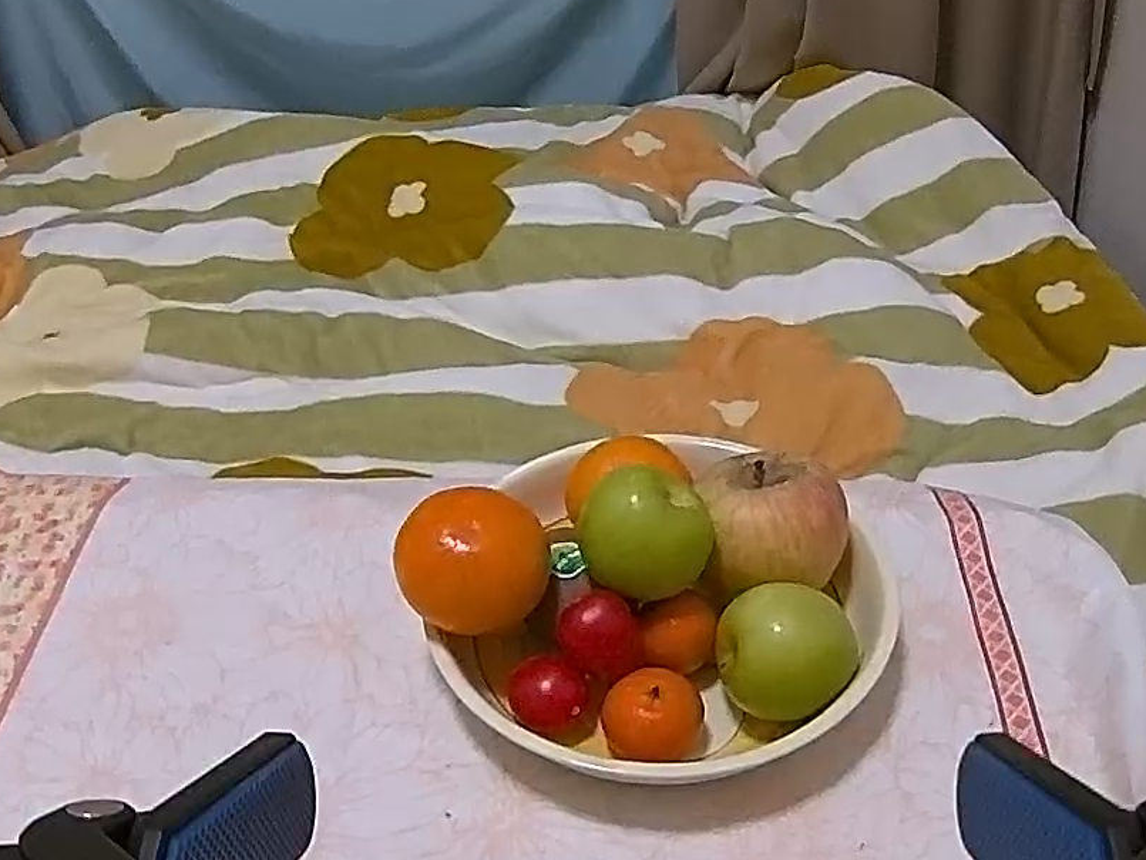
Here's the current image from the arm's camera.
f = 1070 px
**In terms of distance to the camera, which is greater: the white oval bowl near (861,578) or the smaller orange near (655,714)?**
the white oval bowl

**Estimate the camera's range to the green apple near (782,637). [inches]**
I'd estimate 15.7 in.

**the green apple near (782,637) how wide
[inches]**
Probably around 2.1 in.

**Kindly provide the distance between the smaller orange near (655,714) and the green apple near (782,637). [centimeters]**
Straight line: 5.6 cm.

